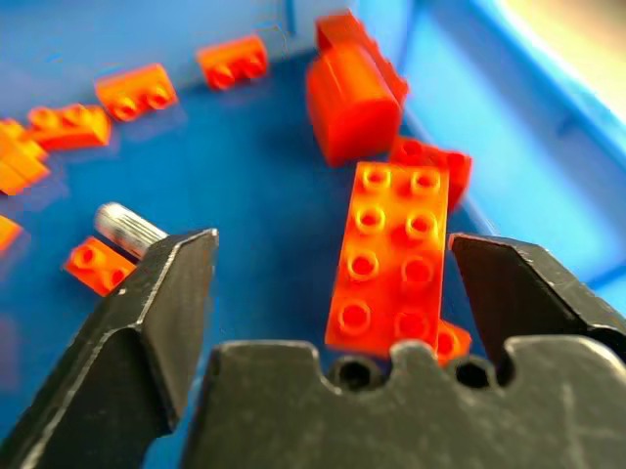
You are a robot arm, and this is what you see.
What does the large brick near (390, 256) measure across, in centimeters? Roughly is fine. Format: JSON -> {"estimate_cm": 3}
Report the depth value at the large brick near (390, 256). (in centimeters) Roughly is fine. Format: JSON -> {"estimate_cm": 11}
